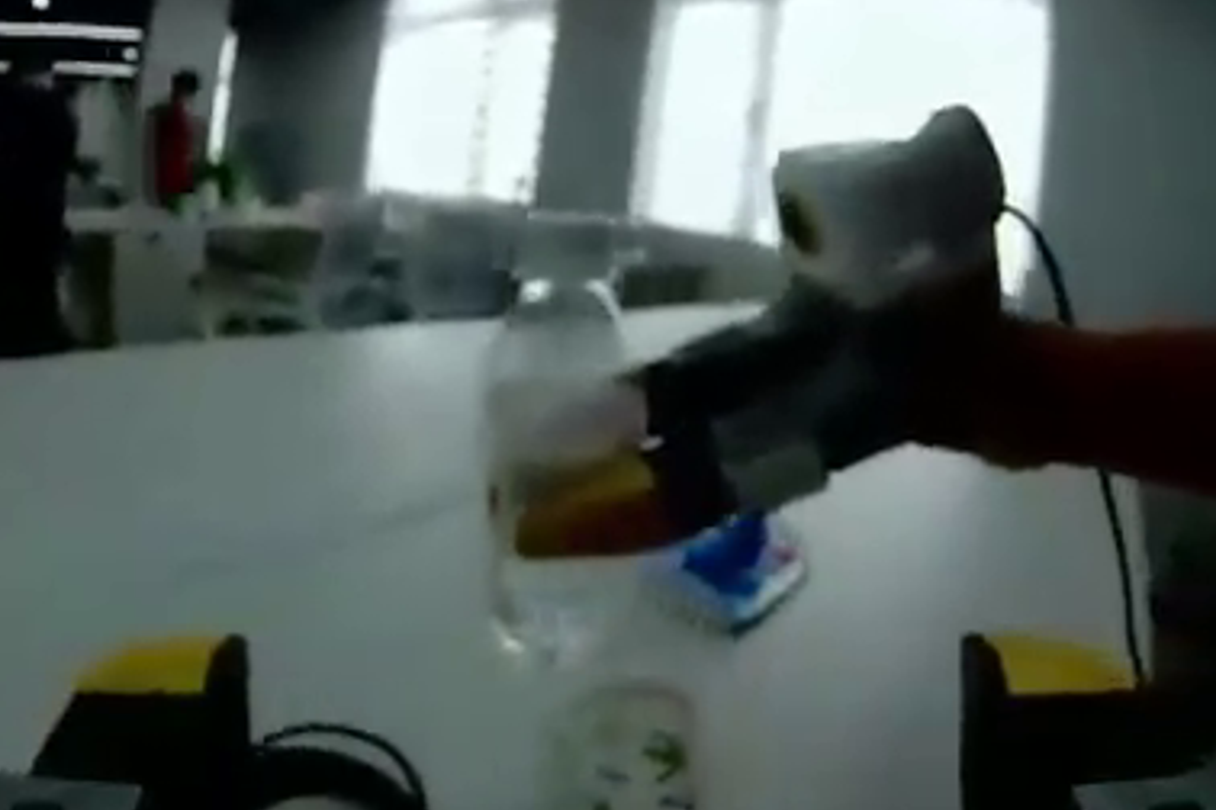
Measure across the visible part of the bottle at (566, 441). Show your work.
Real size ~ 4.5 cm
Endpoints: (487, 441), (622, 441)
Size in the image = 622 - 487 = 135 px
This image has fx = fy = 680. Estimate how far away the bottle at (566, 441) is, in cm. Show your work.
Distance = focal length * real size / size in the image = 680 * 4.5 / 135 = 22.7 cm
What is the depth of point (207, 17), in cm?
442.1
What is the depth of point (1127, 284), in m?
1.77
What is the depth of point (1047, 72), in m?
1.87
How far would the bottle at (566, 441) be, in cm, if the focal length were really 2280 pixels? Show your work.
Distance = focal length * real size / size in the image = 2280 * 4.5 / 135 = 76.0 cm
